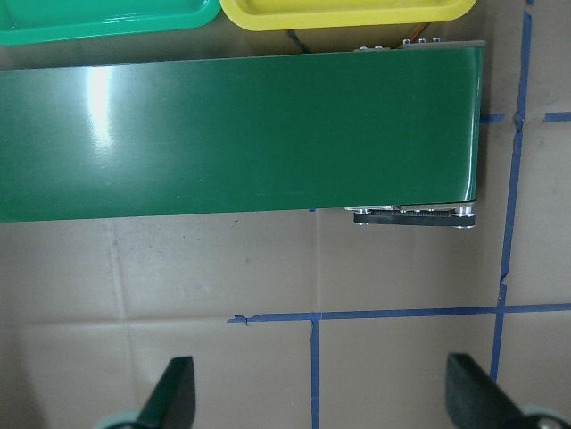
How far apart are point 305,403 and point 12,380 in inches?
15.59

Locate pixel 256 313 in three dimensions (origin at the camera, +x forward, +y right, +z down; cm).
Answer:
(52.8, -4.4, 13.0)

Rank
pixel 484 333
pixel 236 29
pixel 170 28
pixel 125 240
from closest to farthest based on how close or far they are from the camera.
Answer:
1. pixel 170 28
2. pixel 236 29
3. pixel 125 240
4. pixel 484 333

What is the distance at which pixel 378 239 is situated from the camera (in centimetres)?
50.5

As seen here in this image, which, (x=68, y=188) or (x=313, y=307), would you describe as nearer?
(x=68, y=188)

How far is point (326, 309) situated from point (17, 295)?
391 mm

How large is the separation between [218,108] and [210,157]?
0.158 feet

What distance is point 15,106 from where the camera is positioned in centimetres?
39.3

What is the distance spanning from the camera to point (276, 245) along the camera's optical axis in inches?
19.94

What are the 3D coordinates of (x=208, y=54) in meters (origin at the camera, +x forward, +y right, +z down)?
(0.451, -0.090, -0.171)

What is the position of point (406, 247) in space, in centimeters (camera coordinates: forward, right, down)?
(50.8, 14.2, 4.4)

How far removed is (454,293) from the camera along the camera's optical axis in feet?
1.72

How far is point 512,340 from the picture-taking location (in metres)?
0.54

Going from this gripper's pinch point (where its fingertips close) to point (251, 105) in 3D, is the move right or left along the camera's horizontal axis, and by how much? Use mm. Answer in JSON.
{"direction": "left", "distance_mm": 49}

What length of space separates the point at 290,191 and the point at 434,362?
320 mm

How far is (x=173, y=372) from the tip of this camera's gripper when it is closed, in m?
0.06

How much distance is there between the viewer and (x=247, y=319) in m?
0.53

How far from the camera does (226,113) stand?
15.64 inches

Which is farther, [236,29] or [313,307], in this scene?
[313,307]

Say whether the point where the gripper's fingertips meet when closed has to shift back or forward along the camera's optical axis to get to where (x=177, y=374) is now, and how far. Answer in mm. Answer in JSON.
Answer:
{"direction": "back", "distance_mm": 30}

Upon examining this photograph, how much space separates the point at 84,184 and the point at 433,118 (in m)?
0.35

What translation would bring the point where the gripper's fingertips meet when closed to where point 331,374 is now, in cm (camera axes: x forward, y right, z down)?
(39.1, 4.3, 15.7)

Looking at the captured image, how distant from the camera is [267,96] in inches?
15.51

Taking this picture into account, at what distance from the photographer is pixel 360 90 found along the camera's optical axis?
0.39 m

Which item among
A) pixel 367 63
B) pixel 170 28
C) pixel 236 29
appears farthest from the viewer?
pixel 236 29

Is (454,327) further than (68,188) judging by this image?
Yes

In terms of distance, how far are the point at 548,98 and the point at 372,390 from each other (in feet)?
1.38
